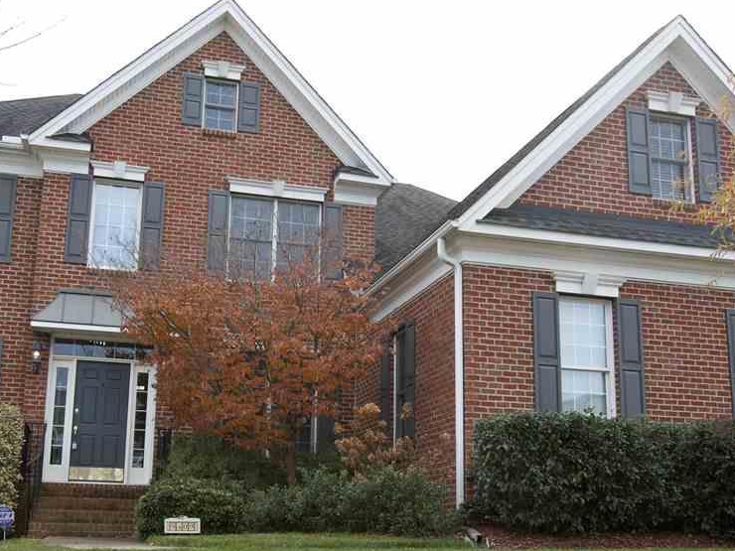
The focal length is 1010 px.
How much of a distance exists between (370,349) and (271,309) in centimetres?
150

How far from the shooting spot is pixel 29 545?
37.2 feet

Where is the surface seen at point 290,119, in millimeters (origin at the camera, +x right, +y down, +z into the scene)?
(-1392, -2811, 18354)

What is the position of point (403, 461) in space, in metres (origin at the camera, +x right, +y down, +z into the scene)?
(0.49, 2.51, 13.50)

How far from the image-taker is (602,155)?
1481 centimetres

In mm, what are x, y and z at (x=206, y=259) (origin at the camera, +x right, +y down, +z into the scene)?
(-2697, -261, 16856)

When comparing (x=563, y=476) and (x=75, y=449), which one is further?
(x=75, y=449)

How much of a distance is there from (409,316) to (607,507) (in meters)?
4.80

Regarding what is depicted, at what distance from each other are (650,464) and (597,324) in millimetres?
2672

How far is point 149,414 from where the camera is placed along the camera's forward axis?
54.1ft

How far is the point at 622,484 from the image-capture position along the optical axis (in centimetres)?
1172

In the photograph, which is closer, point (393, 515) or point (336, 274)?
point (393, 515)

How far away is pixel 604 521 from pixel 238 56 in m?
10.8

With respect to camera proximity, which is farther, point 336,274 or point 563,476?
point 336,274

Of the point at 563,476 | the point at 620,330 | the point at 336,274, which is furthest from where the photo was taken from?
the point at 336,274

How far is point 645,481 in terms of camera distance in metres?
11.8

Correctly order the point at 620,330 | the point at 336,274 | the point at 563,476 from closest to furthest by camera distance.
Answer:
the point at 563,476
the point at 620,330
the point at 336,274

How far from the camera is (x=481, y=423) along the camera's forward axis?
39.9 ft

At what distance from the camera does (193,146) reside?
697 inches

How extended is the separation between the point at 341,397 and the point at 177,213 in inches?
166

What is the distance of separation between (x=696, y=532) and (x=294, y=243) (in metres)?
7.62

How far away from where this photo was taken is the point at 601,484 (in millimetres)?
11558

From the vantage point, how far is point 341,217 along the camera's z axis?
18036 mm
